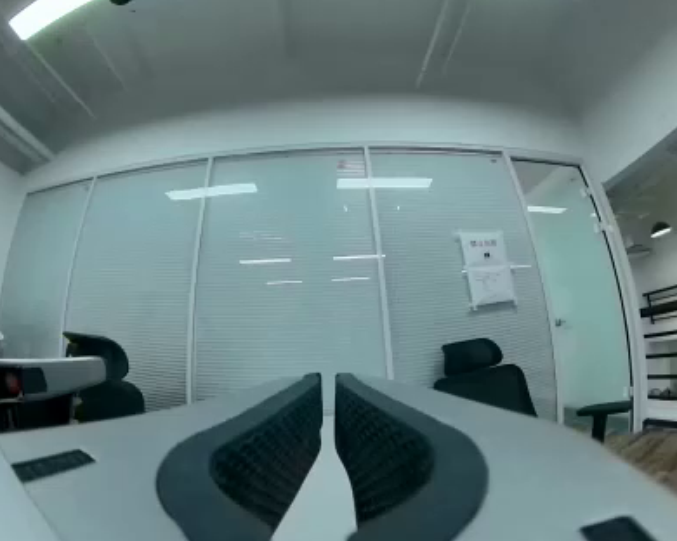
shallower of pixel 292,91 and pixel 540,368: pixel 540,368
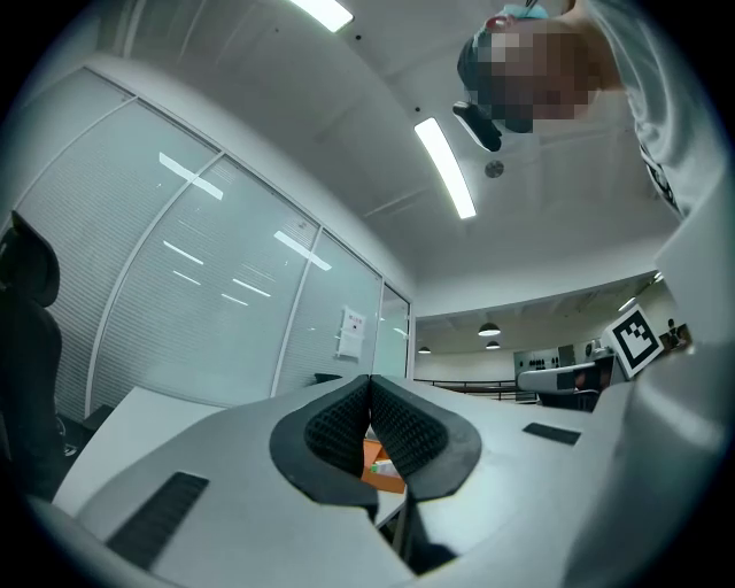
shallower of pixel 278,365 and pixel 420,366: pixel 278,365
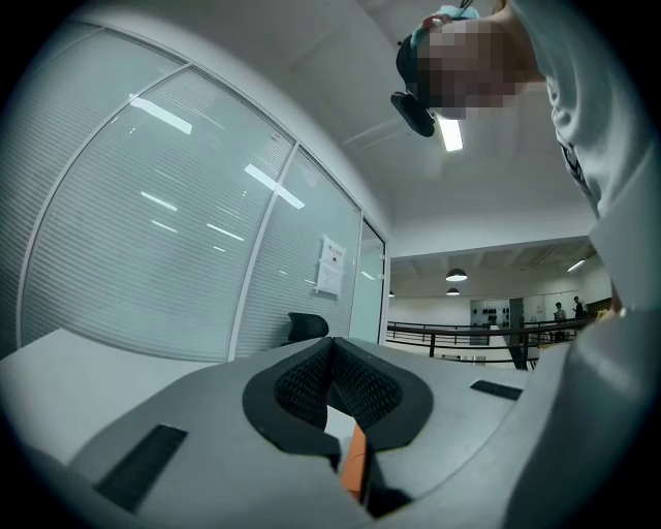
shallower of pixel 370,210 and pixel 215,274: pixel 215,274
